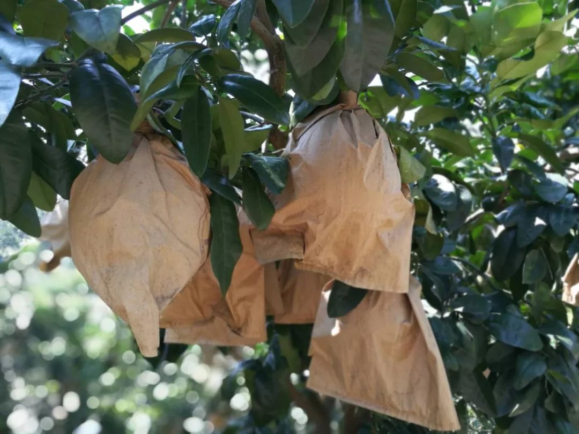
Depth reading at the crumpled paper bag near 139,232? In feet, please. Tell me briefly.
The camera sees the crumpled paper bag near 139,232 at a depth of 4.5 ft.
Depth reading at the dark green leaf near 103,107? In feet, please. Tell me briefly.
The camera sees the dark green leaf near 103,107 at a depth of 4.4 ft.
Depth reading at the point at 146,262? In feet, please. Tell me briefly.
The camera sees the point at 146,262 at a depth of 4.5 ft.
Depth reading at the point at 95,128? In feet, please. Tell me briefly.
The camera sees the point at 95,128 at a depth of 4.3 ft.
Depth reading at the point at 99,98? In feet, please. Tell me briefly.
The camera sees the point at 99,98 at a depth of 4.4 ft.
